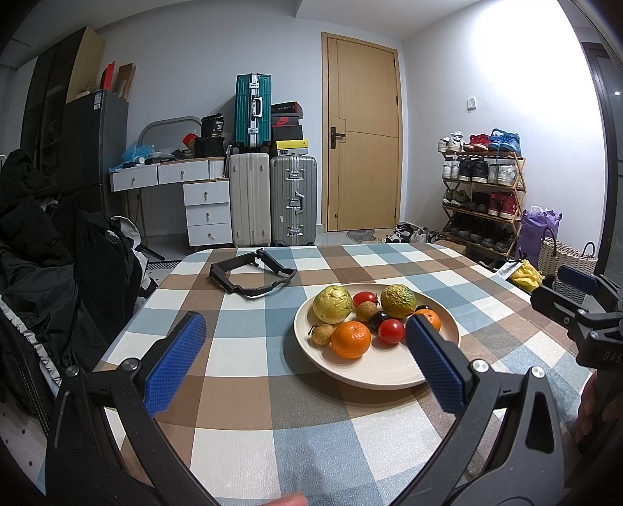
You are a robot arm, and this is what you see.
Input: Measure how far the point at <491, 165> and the yellow-green round fruit seen at <332, 304> are from each other. [feet]
Output: 6.4 feet
Input: With the yellow-green round fruit seen at <332, 304> as zero, what's the depth of the shoe rack seen at <483, 195> (feet)?
Output: 4.3 feet
Input: Quick one: depth of the checked tablecloth seen at <241, 393> (feet)?
Output: 0.7 feet
Input: how about the cream plate seen at <389, 374>, is it farther than 1.5 feet from the camera
Output: No
Input: What's the range from the camera to the point at <494, 136> (feet)?
Output: 4.4 feet
Input: Is the point at <473, 159> more than 3 feet from where the picture was taken?
Output: Yes
